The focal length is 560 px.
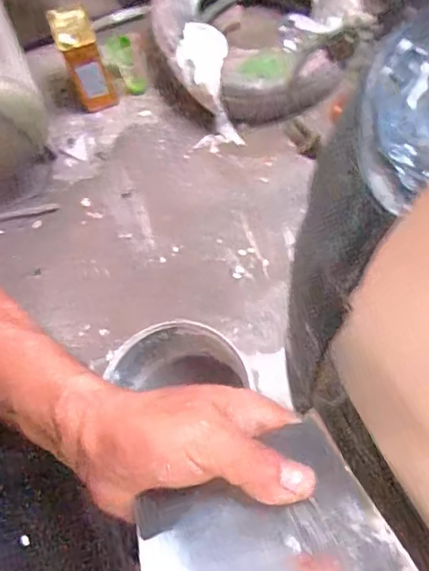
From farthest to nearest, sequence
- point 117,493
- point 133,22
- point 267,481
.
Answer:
point 133,22 > point 117,493 > point 267,481

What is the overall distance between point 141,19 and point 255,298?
100.3cm

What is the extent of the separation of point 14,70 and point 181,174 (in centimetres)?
53.4

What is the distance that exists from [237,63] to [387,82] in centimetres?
133.0

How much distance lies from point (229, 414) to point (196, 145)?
1462 mm

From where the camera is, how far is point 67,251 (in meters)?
1.563

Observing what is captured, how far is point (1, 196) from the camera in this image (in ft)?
5.193

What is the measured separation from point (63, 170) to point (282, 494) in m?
1.504

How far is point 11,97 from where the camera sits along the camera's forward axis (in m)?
1.282

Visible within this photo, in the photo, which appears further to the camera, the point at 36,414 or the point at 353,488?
the point at 36,414

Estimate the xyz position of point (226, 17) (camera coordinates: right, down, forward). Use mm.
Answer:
(43, -890, 1850)

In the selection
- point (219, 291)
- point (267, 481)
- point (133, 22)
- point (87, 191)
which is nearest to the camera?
point (267, 481)

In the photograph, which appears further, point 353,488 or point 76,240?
point 76,240

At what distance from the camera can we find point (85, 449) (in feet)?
0.938

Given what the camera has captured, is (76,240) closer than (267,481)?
No

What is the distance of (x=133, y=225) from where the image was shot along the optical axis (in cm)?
157.8

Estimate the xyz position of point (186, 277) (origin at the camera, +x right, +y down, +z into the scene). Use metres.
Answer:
(-0.075, -0.020, 1.509)

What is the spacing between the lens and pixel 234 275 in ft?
4.867

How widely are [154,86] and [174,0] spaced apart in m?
0.264

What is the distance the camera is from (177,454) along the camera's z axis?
262 millimetres

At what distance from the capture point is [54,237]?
61.99 inches

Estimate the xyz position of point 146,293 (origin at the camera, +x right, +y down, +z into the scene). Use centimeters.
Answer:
(-18.3, 2.1, 151.7)

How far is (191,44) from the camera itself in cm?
152.5
